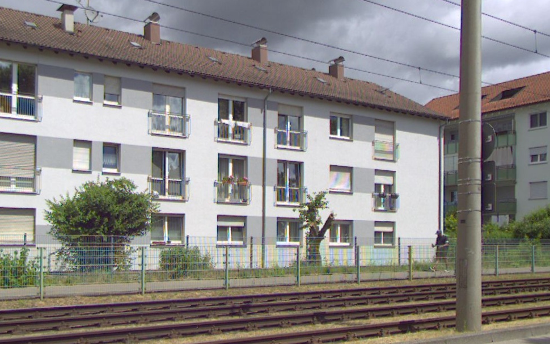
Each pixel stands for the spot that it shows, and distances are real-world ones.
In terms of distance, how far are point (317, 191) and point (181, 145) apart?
6.36 meters

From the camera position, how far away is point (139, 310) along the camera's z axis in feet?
32.2

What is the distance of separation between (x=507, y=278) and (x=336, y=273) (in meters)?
6.42

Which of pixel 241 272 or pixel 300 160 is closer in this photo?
pixel 241 272

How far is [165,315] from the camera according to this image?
33.4ft

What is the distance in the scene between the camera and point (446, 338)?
7516 millimetres

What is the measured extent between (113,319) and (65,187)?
13.3 meters

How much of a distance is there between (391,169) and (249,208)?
10.3 m

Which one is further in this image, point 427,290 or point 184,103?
point 184,103

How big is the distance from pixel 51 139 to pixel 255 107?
1036cm

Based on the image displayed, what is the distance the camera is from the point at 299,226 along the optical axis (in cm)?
2907

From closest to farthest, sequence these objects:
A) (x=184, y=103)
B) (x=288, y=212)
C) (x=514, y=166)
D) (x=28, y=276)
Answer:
(x=28, y=276)
(x=184, y=103)
(x=288, y=212)
(x=514, y=166)

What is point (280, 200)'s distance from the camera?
28.4 metres

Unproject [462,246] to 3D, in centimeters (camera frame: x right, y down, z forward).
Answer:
(286, 113, 918)

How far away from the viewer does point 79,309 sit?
34.8ft

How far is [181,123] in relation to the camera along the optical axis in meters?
25.3

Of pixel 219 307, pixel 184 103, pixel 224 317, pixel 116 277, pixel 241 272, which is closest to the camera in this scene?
pixel 224 317

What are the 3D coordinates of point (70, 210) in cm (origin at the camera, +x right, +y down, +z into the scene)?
(-673, 118, 1760)

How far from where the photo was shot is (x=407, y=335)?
8091 millimetres

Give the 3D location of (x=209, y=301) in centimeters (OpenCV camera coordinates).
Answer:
(-149, 283, 1253)

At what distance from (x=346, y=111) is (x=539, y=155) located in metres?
24.5

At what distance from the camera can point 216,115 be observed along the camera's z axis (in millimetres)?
26404

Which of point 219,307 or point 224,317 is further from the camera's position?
point 219,307
